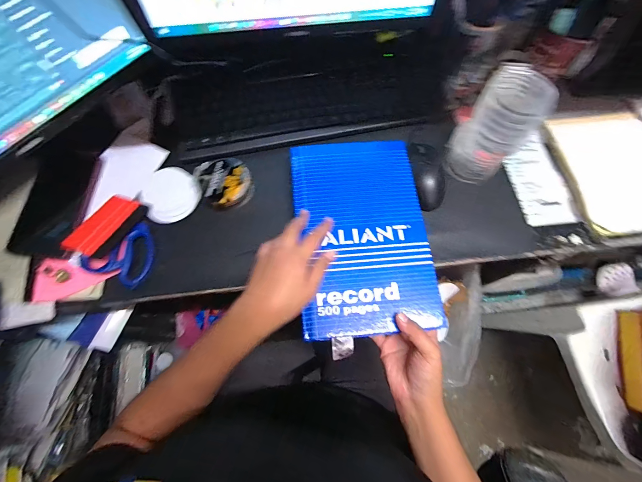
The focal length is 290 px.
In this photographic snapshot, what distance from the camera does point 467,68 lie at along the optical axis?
0.470 meters

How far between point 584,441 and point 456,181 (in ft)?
3.455

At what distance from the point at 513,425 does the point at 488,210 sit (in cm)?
90.2

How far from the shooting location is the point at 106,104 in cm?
45.0

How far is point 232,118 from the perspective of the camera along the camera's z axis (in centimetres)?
47.6

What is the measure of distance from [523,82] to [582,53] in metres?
0.205

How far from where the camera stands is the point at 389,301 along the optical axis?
1.215 feet

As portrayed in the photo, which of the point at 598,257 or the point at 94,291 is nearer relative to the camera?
the point at 94,291

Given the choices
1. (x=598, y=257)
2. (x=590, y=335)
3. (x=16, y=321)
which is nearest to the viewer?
(x=16, y=321)

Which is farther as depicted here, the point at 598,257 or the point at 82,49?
the point at 598,257

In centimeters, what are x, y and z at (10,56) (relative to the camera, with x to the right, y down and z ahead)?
(-35.6, -21.2, 33.3)

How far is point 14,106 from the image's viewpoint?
0.360 m

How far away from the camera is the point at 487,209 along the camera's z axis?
45.8 centimetres

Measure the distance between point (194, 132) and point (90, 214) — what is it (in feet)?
0.652

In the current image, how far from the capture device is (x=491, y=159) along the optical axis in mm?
449

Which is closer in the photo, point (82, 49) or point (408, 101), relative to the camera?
point (82, 49)

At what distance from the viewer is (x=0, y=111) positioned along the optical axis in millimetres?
347

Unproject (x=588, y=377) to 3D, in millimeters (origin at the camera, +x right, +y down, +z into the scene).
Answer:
(580, 297, 629)

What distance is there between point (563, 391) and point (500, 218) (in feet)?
2.906

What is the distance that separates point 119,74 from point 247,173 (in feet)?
0.777

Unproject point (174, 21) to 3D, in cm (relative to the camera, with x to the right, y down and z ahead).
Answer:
(-21.5, -32.3, 42.8)

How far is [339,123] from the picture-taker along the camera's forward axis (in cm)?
48.8

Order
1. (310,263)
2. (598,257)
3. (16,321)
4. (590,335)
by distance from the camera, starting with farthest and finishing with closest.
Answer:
(598,257) > (590,335) > (16,321) > (310,263)
